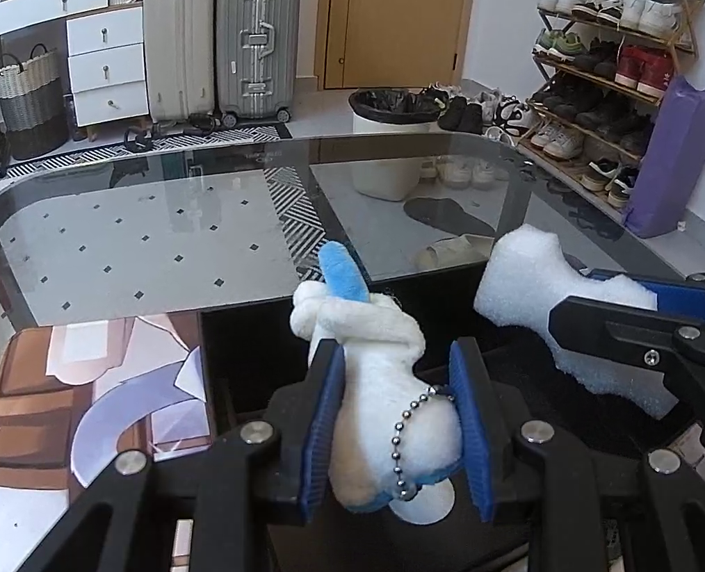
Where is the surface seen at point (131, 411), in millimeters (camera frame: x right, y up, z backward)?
(-118, -68, -200)

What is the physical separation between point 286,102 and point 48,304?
1.682 m

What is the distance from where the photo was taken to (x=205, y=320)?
0.157 m

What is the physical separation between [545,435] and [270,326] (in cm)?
12.0

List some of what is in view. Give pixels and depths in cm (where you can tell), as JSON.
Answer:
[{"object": "black tray", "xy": [242, 356], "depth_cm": 17.4}, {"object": "glass table", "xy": [124, 238]}, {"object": "shoe rack", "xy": [610, 57], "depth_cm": 120.3}, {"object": "foam", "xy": [523, 276], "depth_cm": 14.7}, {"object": "white plush toy", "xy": [381, 383], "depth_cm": 11.4}, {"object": "bin", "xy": [392, 113]}]

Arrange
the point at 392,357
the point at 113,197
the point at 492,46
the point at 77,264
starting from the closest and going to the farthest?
the point at 392,357, the point at 77,264, the point at 113,197, the point at 492,46

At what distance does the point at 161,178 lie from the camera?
17.25 inches

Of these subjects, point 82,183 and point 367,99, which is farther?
point 367,99

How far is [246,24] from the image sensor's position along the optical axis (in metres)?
1.439

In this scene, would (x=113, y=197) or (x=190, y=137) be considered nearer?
(x=113, y=197)

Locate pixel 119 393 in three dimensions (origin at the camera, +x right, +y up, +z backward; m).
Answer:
(-0.129, -0.062, -0.207)

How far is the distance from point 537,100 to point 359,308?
6.041 feet

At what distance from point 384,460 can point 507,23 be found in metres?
2.442

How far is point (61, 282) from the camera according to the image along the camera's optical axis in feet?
0.903

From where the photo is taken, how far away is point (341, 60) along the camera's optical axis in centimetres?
212.7

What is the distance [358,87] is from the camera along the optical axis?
2.254 metres

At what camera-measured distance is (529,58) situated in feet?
5.980

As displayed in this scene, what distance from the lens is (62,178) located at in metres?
0.416
